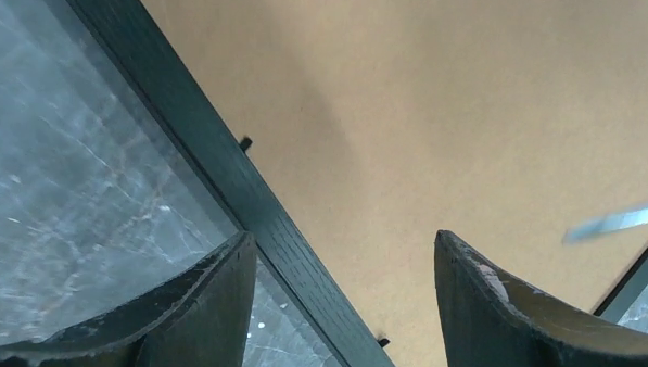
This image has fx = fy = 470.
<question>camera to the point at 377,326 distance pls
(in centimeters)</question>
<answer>approximately 23.2 cm</answer>
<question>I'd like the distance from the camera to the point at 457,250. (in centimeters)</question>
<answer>approximately 12.0 cm</answer>
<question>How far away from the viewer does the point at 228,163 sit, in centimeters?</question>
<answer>approximately 19.3 cm</answer>
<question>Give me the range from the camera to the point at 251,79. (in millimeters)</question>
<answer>approximately 197 mm</answer>
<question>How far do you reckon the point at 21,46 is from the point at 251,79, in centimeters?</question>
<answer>approximately 8.6 cm</answer>
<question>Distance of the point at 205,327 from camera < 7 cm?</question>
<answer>no</answer>
